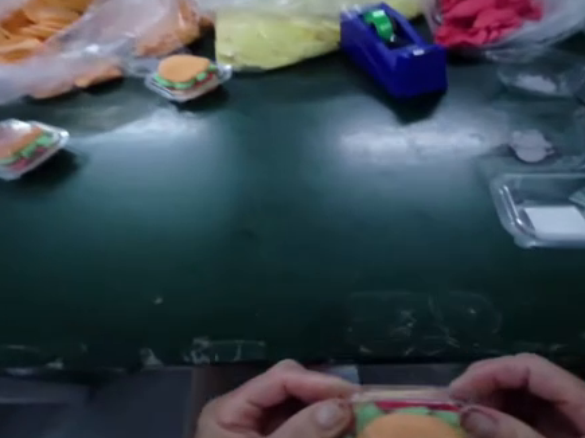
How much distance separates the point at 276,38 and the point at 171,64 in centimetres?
13.3

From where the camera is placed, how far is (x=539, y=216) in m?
0.331

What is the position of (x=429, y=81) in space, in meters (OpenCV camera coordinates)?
(0.138, -0.184, 0.407)

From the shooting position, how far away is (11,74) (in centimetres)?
48.8

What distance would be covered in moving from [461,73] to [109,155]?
41.9cm

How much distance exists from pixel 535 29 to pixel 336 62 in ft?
0.773

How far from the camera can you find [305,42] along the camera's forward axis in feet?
1.603

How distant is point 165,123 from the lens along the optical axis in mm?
477

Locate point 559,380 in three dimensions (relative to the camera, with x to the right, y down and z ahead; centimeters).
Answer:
(12.3, 9.6, 21.3)

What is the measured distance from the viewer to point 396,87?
415 millimetres

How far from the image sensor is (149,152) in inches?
17.52

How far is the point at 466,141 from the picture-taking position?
387 mm

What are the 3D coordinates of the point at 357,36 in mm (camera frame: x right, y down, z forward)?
(73, -272, 444)

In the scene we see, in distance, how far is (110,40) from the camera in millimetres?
500

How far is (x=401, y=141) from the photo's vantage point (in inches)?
15.82
